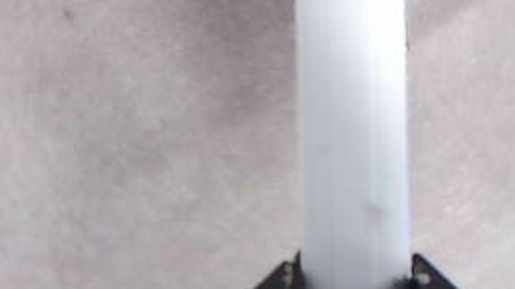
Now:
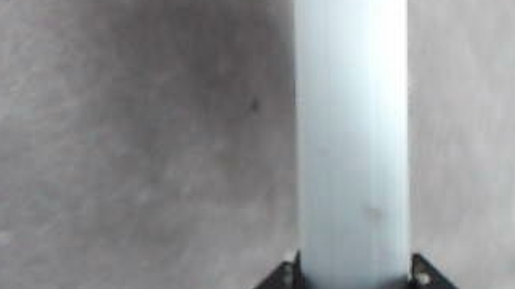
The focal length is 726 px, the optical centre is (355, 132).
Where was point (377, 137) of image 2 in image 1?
moved
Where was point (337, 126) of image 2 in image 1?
moved
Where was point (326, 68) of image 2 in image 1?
moved
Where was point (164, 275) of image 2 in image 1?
out of view
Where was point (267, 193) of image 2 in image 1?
out of view
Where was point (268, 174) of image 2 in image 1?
out of view
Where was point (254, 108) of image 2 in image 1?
out of view
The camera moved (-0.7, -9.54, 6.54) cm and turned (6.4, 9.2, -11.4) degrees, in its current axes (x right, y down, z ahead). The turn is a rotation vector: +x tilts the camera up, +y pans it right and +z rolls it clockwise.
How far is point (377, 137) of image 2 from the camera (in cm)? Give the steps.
In image 1: it moved, so can't triangulate
Depth ~ 11.3 cm
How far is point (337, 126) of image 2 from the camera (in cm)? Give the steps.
In image 1: it moved, so can't triangulate
Depth ~ 11.3 cm
